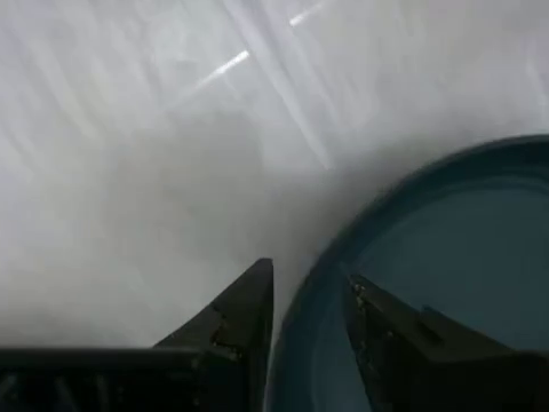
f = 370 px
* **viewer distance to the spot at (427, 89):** 6.1 in
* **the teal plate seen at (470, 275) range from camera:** 6.4 in
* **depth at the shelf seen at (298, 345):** Not visible
